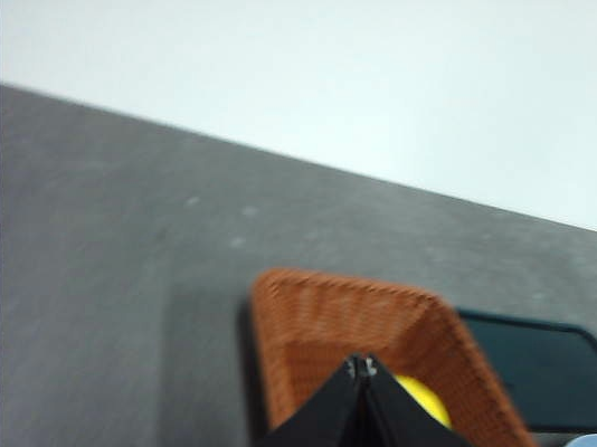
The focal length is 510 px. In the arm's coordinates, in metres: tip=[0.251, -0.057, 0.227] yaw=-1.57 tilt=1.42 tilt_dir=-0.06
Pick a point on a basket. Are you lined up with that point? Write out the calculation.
Basket: at (331, 324)
Where the gripper would land if lowered vertically: below the picture
Offset right in the picture: about 0.037 m
Offset up in the picture: about 0.272 m
Picture right, in the arm's axes = (cos(yaw), sin(yaw)) = (cos(-1.57), sin(-1.57)) = (0.001, -1.000)
Picture up, in the arm's axes = (-sin(yaw), cos(yaw)) = (1.000, 0.001)
Move = offset right * picture right + offset up * picture up = 0.037 * (0.001, -1.000) + 0.272 * (1.000, 0.001) = (0.272, -0.037) m
Target = tip + move = (0.251, -0.057) + (0.272, -0.037) = (0.523, -0.094) m
Distance to move = sqrt(0.272^2 + (-0.037)^2) = 0.275 m
Lined up (within 0.02 m)? 0.275 >= 0.02, so no
